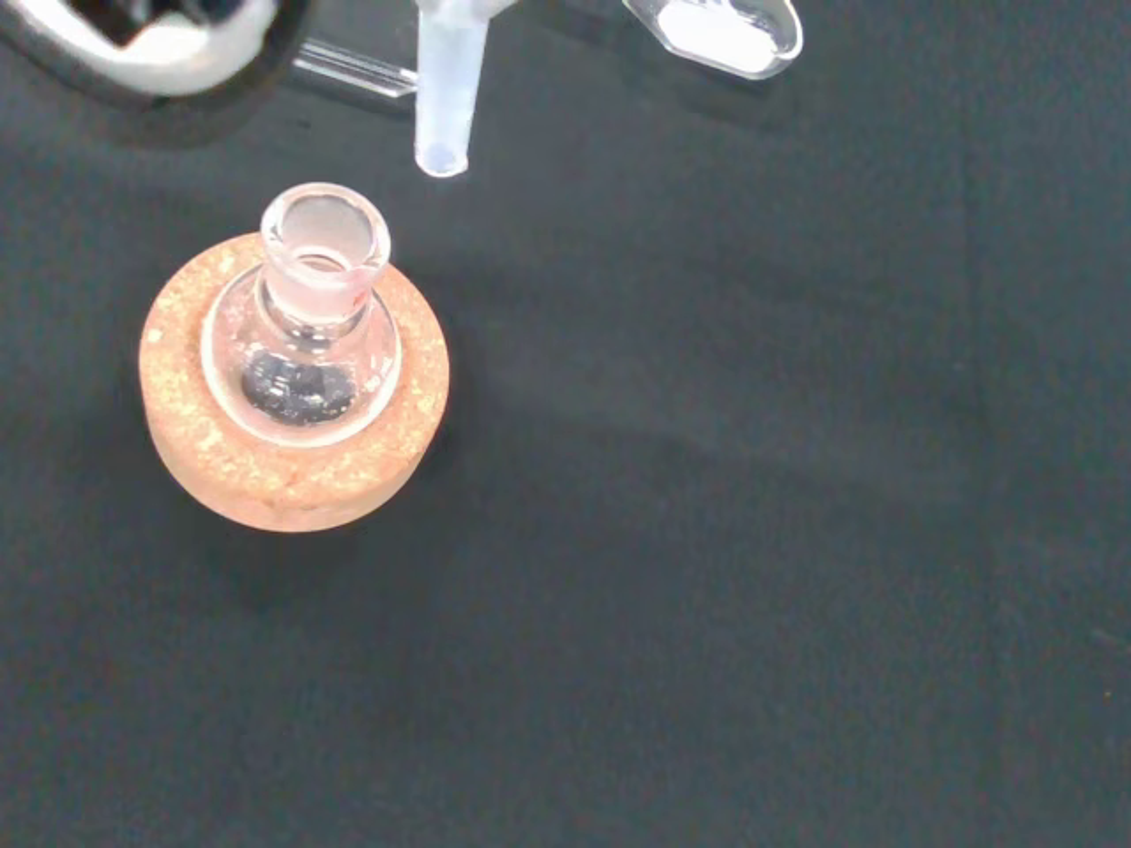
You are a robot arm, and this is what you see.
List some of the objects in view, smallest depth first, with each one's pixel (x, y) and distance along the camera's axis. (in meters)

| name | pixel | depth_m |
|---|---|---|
| clear glass tube | [301, 348] | 0.260 |
| clear glass tube | [317, 59] | 0.353 |

